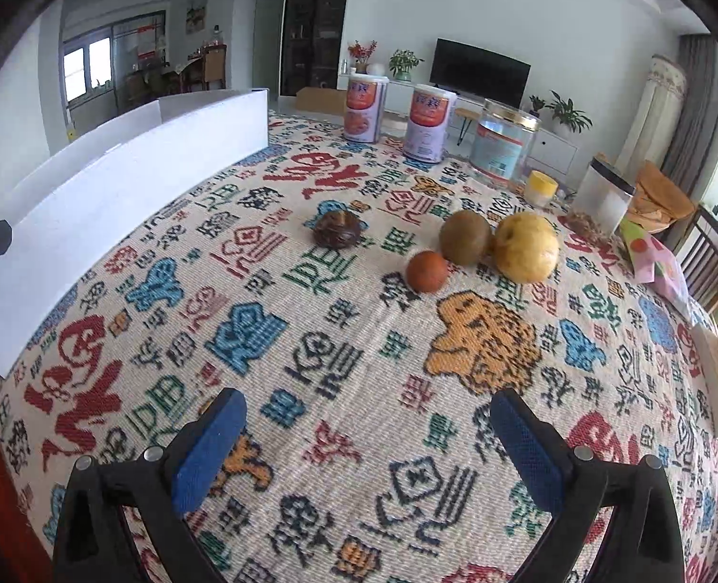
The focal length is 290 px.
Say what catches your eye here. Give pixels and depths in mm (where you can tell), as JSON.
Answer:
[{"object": "small red-brown fruit", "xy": [427, 272], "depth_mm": 206}, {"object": "black-lidded container", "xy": [605, 198], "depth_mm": 292}, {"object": "kiwi", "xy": [464, 236], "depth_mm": 228}, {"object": "dark brown wrinkled fruit", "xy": [336, 232], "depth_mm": 235}, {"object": "white box", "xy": [124, 170]}, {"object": "pink packet", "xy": [657, 260]}]

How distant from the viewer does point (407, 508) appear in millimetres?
118

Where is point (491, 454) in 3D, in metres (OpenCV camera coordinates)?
(0.078, 0.095, 0.139)

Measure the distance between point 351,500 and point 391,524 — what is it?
0.96 inches

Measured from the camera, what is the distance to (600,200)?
30.0cm

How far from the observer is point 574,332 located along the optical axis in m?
0.209

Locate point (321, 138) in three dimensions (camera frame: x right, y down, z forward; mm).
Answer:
(-63, -257, 443)

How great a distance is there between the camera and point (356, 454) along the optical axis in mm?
138

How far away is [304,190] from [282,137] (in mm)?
218

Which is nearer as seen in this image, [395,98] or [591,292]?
[591,292]

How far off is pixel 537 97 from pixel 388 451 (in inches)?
112.43

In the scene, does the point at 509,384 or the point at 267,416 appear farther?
the point at 509,384

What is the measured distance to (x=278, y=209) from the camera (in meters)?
0.287

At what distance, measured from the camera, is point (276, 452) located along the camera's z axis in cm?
13.2

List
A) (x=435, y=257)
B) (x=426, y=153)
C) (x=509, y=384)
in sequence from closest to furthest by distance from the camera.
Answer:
(x=509, y=384)
(x=435, y=257)
(x=426, y=153)

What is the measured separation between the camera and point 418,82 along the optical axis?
2227 millimetres

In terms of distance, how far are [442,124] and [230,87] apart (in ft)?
14.016

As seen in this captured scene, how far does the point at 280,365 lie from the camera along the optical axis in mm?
171
